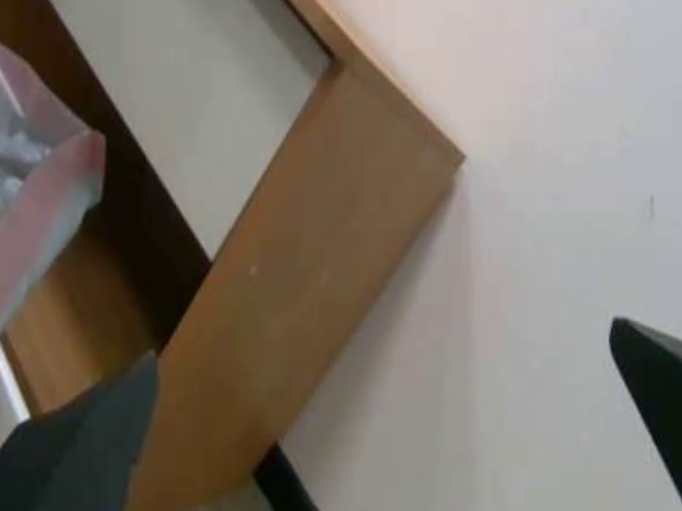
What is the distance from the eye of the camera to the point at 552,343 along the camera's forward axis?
0.625 meters

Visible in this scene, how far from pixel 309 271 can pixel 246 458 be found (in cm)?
27.4

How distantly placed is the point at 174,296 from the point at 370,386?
0.953 feet

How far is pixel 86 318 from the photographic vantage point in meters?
0.626

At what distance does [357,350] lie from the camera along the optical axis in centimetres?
72.8

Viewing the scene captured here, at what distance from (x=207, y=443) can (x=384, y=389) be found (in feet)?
0.760

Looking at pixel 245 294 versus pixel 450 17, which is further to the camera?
pixel 450 17

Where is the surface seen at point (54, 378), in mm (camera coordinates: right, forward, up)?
(-283, 544, -91)

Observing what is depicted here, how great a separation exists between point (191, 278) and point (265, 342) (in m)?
0.309

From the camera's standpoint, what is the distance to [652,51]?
595 mm

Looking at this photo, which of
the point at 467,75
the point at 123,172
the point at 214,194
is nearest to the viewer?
the point at 214,194

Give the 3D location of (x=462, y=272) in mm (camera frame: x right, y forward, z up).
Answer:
(146, 672, -16)

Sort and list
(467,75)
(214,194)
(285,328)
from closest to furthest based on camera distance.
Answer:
(214,194) → (285,328) → (467,75)

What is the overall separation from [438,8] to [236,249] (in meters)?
0.409

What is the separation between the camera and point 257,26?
0.418 meters

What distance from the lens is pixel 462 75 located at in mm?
683

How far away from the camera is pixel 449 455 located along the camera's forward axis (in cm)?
67.0

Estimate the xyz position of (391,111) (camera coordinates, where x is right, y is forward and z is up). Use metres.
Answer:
(0.041, 0.469, 0.089)

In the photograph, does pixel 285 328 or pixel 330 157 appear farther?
pixel 285 328

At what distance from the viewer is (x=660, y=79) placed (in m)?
0.591

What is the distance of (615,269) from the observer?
600 mm

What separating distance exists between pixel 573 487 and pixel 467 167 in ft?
0.987

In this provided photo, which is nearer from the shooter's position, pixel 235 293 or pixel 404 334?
pixel 235 293
